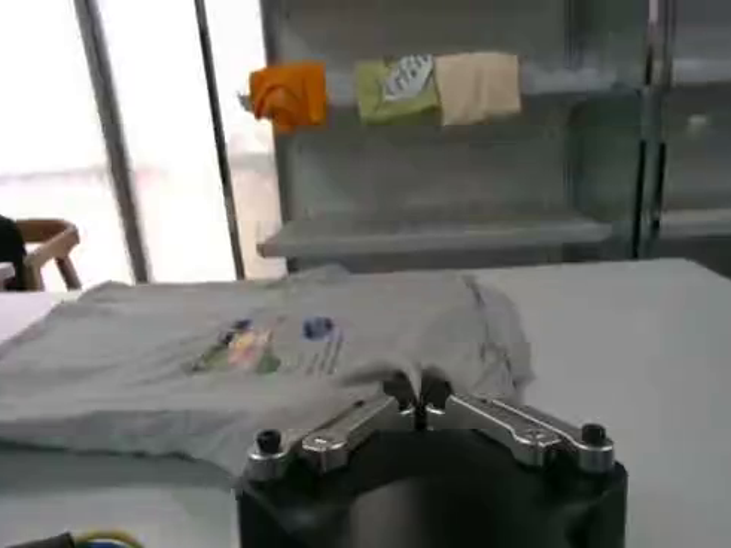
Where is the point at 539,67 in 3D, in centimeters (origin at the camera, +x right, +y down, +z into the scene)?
(53.3, -62.9, 147.6)

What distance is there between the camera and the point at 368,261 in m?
1.628

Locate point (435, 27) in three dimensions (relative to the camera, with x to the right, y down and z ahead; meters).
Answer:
(0.214, -0.744, 1.488)

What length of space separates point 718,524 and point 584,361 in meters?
0.191

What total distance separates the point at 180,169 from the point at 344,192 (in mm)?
701

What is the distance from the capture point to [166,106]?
186.0 centimetres

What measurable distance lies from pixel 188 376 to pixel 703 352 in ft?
1.532

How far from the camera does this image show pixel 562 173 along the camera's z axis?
4.995 ft

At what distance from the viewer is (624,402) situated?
1.162ft

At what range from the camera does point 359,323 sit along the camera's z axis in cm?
55.0

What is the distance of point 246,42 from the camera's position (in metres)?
1.729

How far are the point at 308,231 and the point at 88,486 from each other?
1.097m

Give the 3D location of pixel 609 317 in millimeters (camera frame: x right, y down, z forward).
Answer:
(262, 47, 508)

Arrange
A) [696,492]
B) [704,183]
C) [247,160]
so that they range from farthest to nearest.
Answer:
1. [247,160]
2. [704,183]
3. [696,492]

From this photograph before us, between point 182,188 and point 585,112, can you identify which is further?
point 182,188

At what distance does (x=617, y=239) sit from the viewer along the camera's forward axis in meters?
1.179

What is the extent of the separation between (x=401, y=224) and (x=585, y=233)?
48.6 centimetres

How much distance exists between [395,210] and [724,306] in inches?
44.13

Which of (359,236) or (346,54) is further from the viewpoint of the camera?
(346,54)

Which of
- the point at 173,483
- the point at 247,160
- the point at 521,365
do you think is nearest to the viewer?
the point at 173,483

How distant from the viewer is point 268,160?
1.822 metres

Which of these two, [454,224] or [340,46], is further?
[340,46]

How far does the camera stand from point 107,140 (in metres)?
1.917
